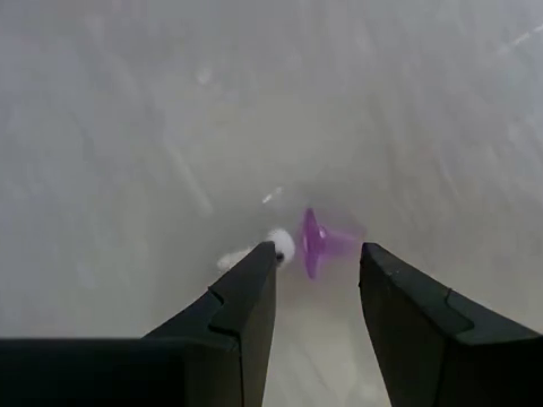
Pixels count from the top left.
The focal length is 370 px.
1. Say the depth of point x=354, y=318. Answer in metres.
0.128 metres.
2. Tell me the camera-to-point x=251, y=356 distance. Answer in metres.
0.067 metres.
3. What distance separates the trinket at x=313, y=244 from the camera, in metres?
0.128 metres.
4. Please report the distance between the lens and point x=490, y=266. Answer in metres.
0.119 metres.
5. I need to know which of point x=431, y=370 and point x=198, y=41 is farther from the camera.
Point x=198, y=41.
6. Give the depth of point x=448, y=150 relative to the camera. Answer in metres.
0.119 metres.
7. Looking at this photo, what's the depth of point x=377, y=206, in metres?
0.124 metres.
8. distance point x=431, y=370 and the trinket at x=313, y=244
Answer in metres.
0.066 metres.
